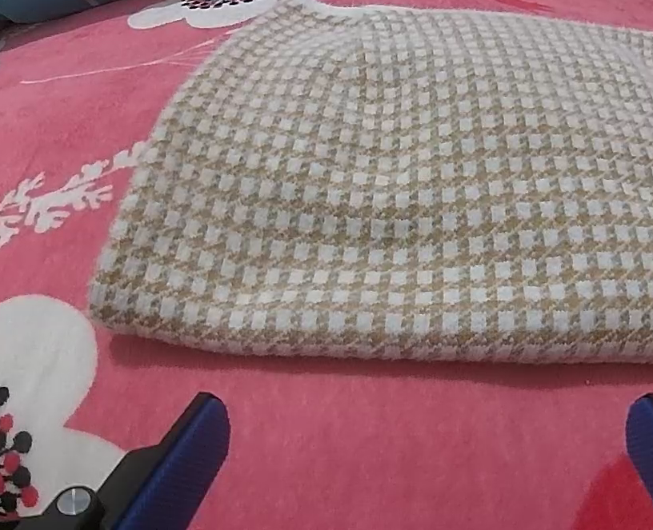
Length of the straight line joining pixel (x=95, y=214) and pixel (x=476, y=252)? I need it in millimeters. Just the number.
220
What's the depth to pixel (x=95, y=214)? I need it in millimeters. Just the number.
277
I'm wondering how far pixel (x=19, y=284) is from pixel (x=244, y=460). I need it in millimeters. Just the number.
171
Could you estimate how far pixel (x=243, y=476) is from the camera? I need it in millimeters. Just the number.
177
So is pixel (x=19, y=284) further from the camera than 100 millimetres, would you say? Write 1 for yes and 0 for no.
1
